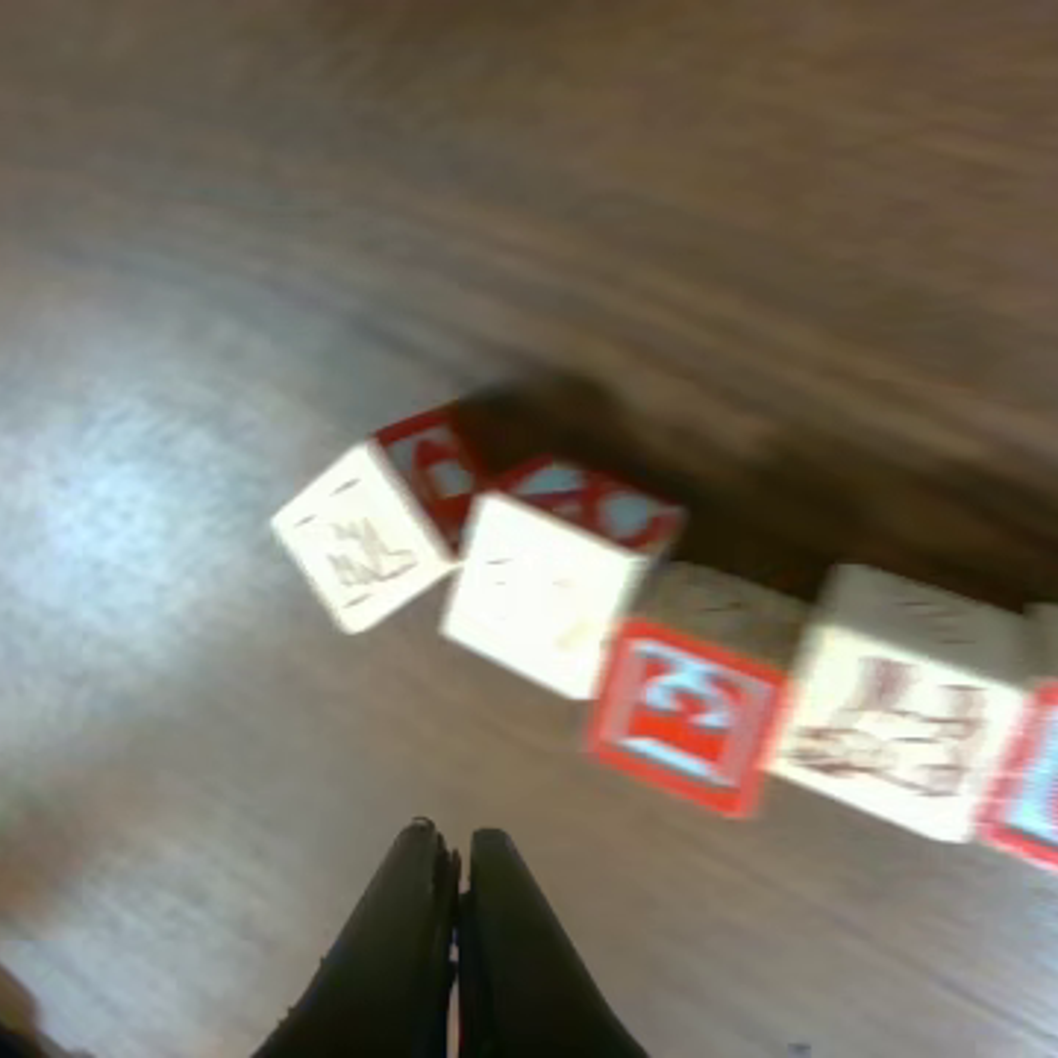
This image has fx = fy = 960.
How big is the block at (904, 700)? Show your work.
Real span ≈ 3.8 cm
Edges: (862, 811), (945, 594)
Apparent span = sqrt((945 - 862)^2 + (811 - 594)^2) = 232 px
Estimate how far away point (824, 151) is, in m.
0.153
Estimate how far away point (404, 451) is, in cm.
18.2
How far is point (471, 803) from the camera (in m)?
0.228
